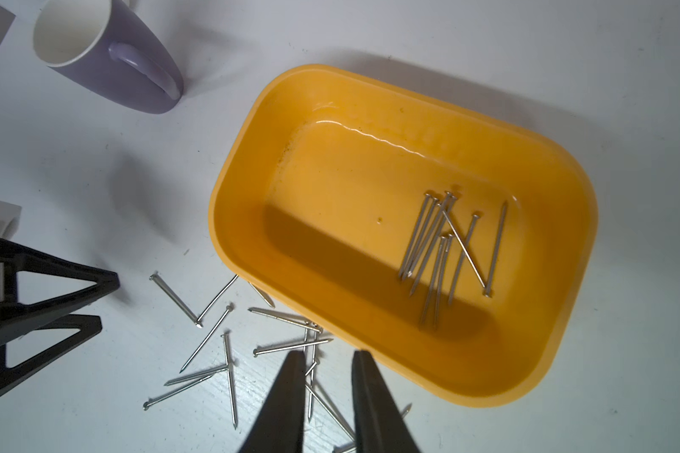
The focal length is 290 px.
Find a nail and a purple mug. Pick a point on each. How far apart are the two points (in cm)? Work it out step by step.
Nail: pixel (154, 278), depth ≈ 28.9 cm
Purple mug: pixel (75, 38), depth ≈ 26.2 cm
Offset across the image ≈ 22.0 cm
Depth offset = 28.9 - 26.2 = 2.7 cm
Straight-line distance = √(offset across the image² + depth offset²) = √(22.0² + 2.7²) = 22.2 cm
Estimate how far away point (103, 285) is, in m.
0.226
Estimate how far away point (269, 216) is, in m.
0.274
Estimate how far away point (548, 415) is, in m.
0.208
